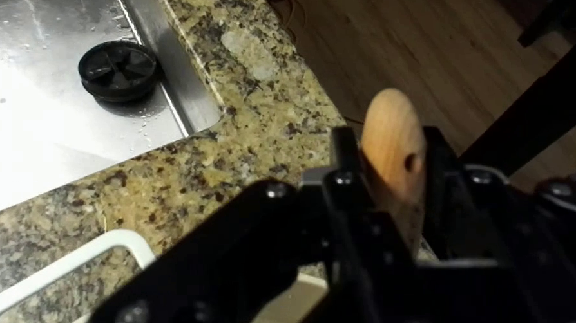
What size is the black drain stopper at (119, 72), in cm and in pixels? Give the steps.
True span ≈ 8.5 cm
Edges: (81, 79), (159, 65)
Span in the image = √((159 − 81)² + (79 − 65)²) = 79 px
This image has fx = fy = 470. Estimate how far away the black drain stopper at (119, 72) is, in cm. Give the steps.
Distance = focal length × true span / span in the image = 470 × 8.5 / 79 = 50.6 cm
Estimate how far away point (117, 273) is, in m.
0.313
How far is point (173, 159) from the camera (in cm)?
35.9
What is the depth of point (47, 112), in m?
0.533
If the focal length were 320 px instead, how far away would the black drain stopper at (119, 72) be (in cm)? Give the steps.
Distance = focal length × true span / span in the image = 320 × 8.5 / 79 = 34.4 cm
